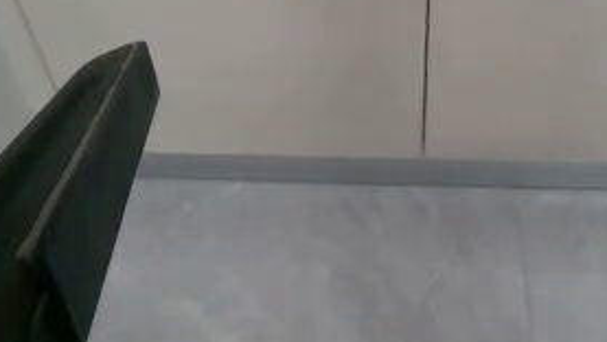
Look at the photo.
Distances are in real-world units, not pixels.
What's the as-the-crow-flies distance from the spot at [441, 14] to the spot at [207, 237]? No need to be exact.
37 cm
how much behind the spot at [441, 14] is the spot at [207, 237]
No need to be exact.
21 cm
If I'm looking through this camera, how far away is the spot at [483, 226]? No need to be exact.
79 cm
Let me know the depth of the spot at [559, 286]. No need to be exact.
75 cm
